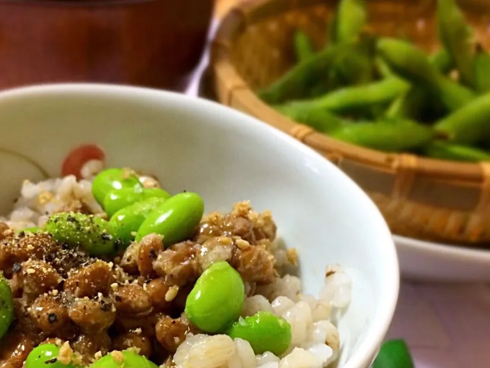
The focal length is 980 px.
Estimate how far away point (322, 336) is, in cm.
27.3
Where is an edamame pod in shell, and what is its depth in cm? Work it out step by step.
Pixel: (386, 135)
Endpoints: (331, 133), (433, 136)
Span in the image = sqrt((433 - 331)^2 + (136 - 133)^2) = 102 px
True span ≈ 4.0 cm
Distance from the camera = focal length * true span / span in the image = 980 * 4.0 / 102 = 38.4 cm
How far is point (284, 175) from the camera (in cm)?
30.5
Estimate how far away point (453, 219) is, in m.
0.350
